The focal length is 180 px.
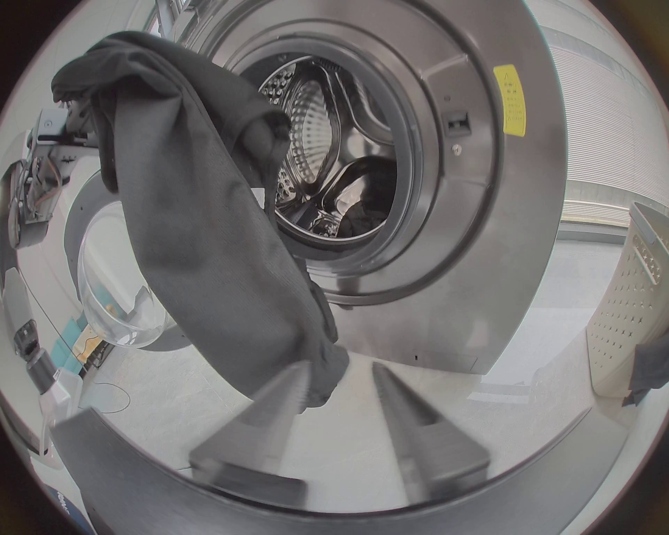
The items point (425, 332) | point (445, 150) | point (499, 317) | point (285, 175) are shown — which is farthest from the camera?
point (285, 175)

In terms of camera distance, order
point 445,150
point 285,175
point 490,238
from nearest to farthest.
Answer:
point 445,150 → point 490,238 → point 285,175

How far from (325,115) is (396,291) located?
44.6 cm

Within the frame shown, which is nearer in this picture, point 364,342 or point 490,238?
point 490,238

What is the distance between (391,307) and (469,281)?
4.90 inches

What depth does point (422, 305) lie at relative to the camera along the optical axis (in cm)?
24.5

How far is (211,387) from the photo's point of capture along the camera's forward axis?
0.496m

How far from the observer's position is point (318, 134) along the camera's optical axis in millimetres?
413

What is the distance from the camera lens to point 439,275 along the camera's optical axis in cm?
20.2

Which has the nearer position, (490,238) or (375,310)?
(490,238)

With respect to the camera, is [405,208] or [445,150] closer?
[445,150]

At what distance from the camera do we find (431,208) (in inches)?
6.37

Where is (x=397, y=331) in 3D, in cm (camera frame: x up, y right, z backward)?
(-11.6, 11.3, -31.3)

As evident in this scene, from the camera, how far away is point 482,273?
0.169 m

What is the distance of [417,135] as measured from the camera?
12.2 cm

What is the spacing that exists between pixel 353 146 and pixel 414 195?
328 millimetres

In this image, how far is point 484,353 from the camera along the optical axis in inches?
9.70

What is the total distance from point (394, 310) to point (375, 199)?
0.325 metres

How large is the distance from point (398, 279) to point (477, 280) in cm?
10.3

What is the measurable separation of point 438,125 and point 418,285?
0.185m

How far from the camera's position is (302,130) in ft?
1.385

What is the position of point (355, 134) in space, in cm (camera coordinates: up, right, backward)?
(31.4, 4.8, -36.6)

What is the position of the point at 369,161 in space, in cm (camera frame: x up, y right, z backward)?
(26.5, 8.3, -40.6)
